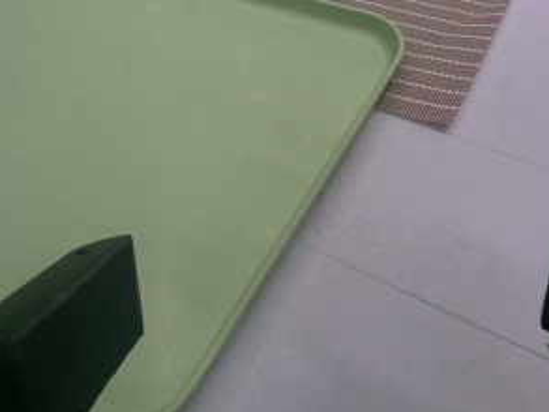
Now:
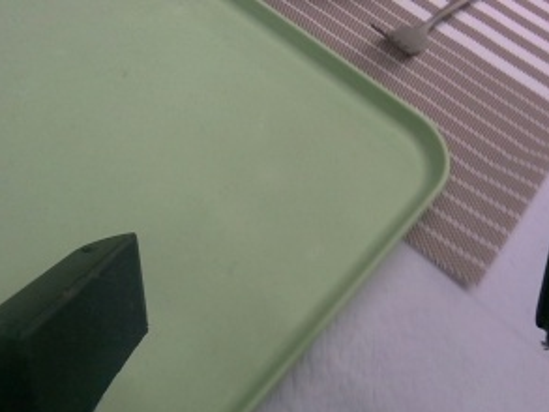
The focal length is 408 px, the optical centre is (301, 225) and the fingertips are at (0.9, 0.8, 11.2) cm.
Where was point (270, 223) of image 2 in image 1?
[268, 128]
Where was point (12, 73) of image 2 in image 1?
[46, 89]
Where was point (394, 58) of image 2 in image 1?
out of view
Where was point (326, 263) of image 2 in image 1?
[319, 143]
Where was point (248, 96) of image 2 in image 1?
[228, 47]
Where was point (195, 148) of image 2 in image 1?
[196, 95]
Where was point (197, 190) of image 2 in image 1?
[205, 122]
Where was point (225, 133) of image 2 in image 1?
[217, 78]
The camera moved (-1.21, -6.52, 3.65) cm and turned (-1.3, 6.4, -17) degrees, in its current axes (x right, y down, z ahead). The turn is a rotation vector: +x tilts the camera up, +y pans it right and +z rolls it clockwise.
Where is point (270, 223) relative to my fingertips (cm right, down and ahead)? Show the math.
Same point in image 1: (268, 128)
Lens distortion: small
With the camera's turn undone = (268, 128) rotated by (1.3, -6.4, 17) degrees = (254, 105)
Shift in y = 105 - 223 = -118 px
Pixels from centre = 105 - 225 = -120 px
Depth = (focal length · move down - pixels from centre · move ahead) / shift = (408 · (-6.52) - (-120) · 3.65) / (-118) = (-2660.16 - (-438)) / (-118) = -2222.16 / (-118) = 18.8 cm
Right of the camera = (x - centre x) · depth / focal length = (270 - 301) · 18.8 / 408 = -1.4 cm
Down from the camera = (y - centre y) · depth / focal length = (223 - 225) · 18.8 / 408 = -0.1 cm
Offset = (right, down, depth) - fingertips = (-1.4, -0.1, 18.8) - (0.9, 0.8, 11.2) = (-2.3, -0.9, 7.6) cm
Between the fingers? no
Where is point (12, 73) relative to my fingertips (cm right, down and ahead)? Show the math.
Same point in image 1: (46, 89)
Lens distortion: small
With the camera's turn undone = (46, 89) rotated by (1.3, -6.4, 17) degrees = (34, -14)
Shift in y = -14 - 73 = -87 px
Pixels from centre = -14 - 225 = -239 px
Depth = (focal length · move down - pixels from centre · move ahead) / shift = (408 · (-6.52) - (-239) · 3.65) / (-87) = (-2660.16 - (-872.35)) / (-87) = -1787.81 / (-87) = 20.5 cm
Right of the camera ≈ -14.7 cm
Down from the camera ≈ -7.8 cm
Offset = (right, down, depth) - fingertips = (-14.7, -7.8, 20.5) - (0.9, 0.8, 11.2) = (-15.6, -8.6, 9.3) cm
Between the fingers? no
